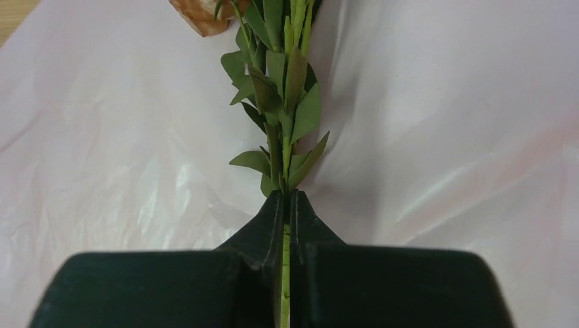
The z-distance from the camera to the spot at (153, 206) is 0.187 m.
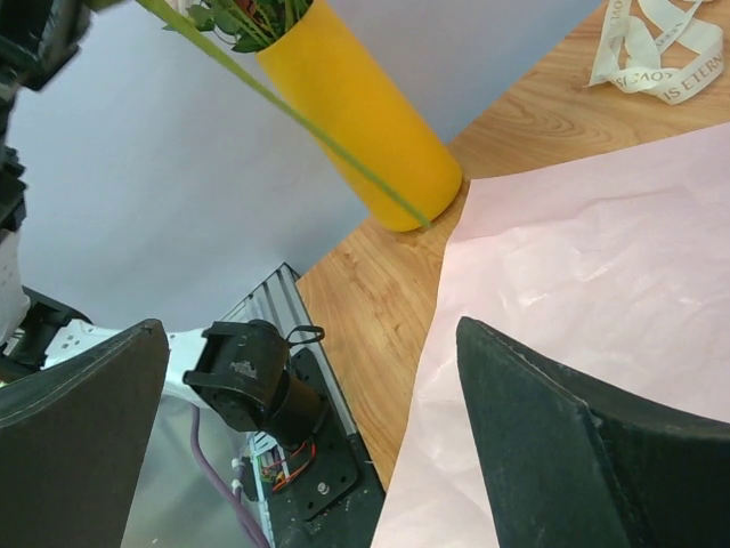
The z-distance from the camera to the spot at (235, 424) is 0.443 m.
